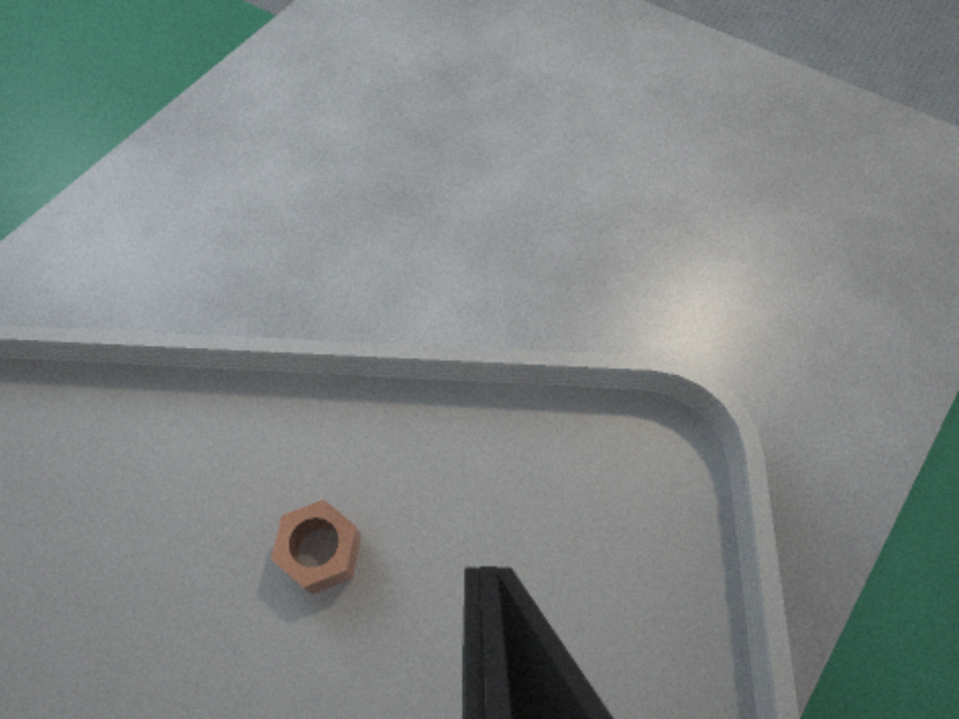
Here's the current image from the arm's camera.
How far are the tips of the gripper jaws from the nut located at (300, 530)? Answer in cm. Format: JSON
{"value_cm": 9.8}
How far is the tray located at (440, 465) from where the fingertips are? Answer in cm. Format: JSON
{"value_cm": 11.3}
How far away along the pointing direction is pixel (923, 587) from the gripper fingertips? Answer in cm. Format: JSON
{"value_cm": 8.3}
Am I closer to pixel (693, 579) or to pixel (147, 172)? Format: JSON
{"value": "pixel (693, 579)"}
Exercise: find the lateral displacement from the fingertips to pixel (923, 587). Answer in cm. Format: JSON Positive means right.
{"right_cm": 14.8}
